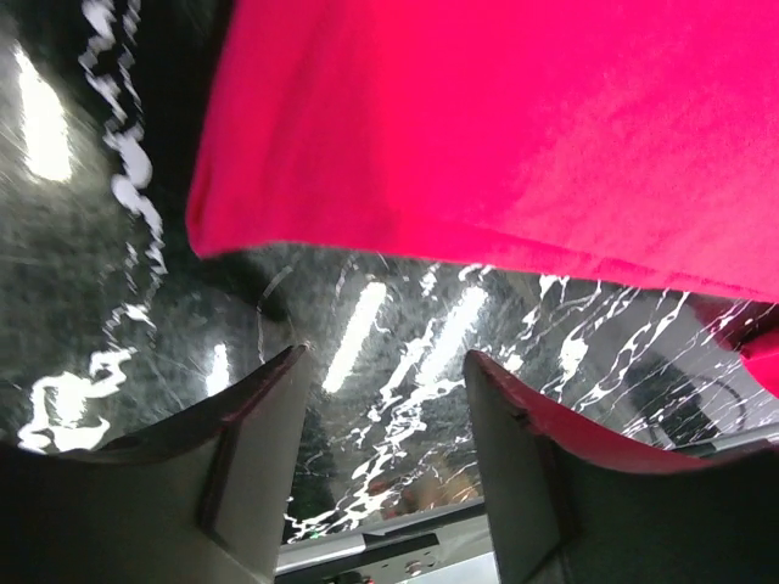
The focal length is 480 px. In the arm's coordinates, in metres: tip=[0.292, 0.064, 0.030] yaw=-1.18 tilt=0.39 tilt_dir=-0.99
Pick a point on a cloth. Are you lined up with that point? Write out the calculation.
Cloth: pixel (577, 139)
Going straight down, the gripper lands at: (364, 315)
Gap right in the image ≈ 0.066 m
Gap up in the image ≈ 0.054 m
Image right, in the arm's axes = (cos(yaw), sin(yaw)) = (cos(-1.18), sin(-1.18)) = (0.381, -0.925)
Image up, in the arm's axes = (-sin(yaw), cos(yaw)) = (0.925, 0.381)
Move = gap right · image right + gap up · image up = 0.066 · (0.381, -0.925) + 0.054 · (0.925, 0.381) = (0.075, -0.040) m
Goal = tip + move = (0.292, 0.064) + (0.075, -0.040) = (0.367, 0.024) m
Length of the move = √(0.075² + (-0.040)²) = 0.085 m
Lined up (within 0.02 m)? 0.085 ≥ 0.02, so no
